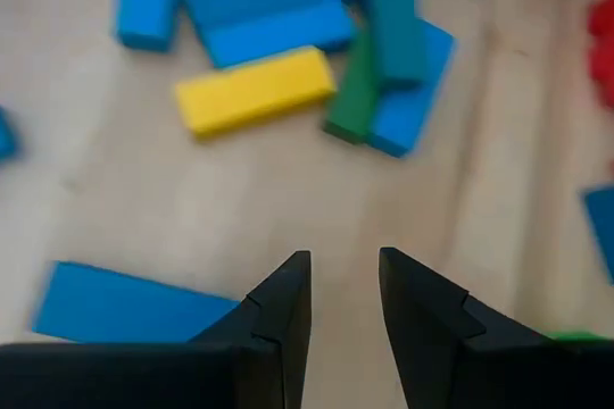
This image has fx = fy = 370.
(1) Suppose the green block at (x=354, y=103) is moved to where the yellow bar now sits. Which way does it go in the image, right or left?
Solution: left
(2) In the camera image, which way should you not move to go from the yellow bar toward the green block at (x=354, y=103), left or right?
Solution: left
